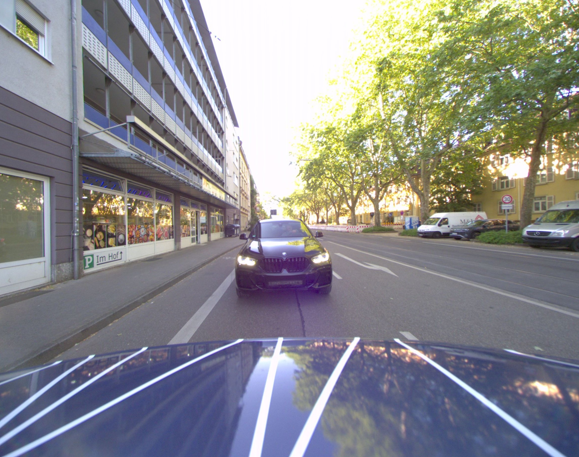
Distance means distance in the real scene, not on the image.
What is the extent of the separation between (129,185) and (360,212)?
224ft

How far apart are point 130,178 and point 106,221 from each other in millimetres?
10491

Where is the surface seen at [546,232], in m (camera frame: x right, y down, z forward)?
(12.91, 0.19, 11.90)

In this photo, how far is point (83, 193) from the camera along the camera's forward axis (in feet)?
19.4

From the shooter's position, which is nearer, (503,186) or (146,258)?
(146,258)

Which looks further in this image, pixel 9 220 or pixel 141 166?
pixel 141 166

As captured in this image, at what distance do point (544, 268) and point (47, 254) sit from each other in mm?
14149

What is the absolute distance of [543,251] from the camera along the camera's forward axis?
40.5 ft

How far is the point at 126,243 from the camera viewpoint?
7.71m

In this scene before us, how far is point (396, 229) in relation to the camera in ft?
132

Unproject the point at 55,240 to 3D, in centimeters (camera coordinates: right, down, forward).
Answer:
(-540, 27, 500)

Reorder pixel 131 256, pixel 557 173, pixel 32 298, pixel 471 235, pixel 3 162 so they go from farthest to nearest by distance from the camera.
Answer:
pixel 557 173
pixel 471 235
pixel 131 256
pixel 32 298
pixel 3 162

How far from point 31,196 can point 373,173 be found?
119 ft

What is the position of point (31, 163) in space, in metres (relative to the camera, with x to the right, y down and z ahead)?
(-5.41, -1.36, 4.49)

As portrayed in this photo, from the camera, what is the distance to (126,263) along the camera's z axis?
25.4 ft

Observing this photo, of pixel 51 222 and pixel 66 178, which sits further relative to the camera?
pixel 66 178

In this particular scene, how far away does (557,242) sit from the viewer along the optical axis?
37.8ft

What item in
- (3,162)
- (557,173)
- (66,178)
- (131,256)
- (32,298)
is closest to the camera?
(3,162)

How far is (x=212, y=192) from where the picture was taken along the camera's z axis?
14204mm

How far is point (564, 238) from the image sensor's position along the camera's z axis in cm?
1134

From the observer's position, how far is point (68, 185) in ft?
17.3

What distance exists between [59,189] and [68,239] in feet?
3.96

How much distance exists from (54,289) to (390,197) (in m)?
56.5
